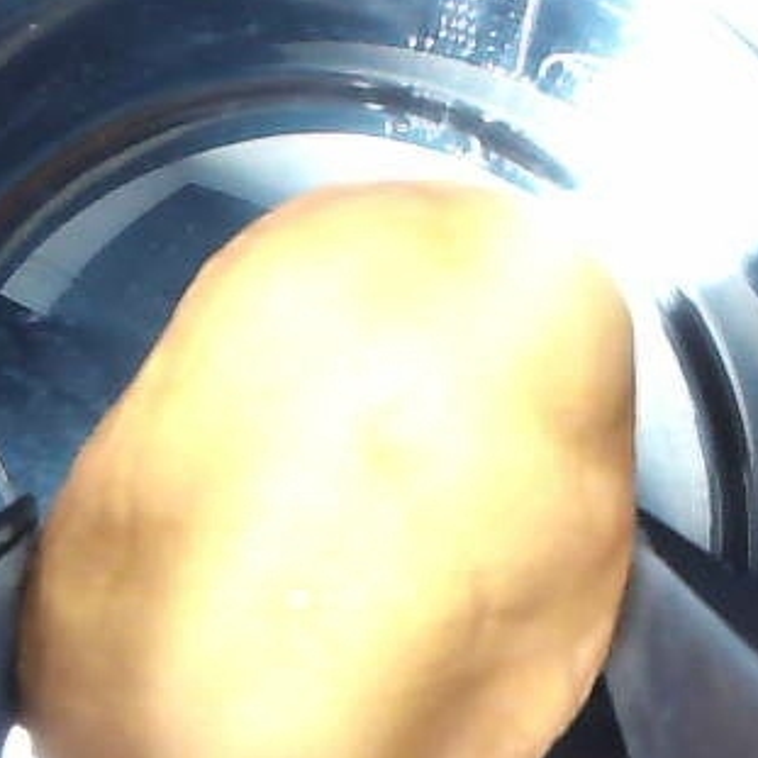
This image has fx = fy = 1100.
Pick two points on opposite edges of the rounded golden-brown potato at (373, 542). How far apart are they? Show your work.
Actual size ~ 5.9 cm
Edge pixels: (40, 542), (632, 542)
Size in the image = 632 - 40 = 592 px
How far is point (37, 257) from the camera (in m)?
0.181
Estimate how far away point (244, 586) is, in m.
0.090
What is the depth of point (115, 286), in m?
0.187
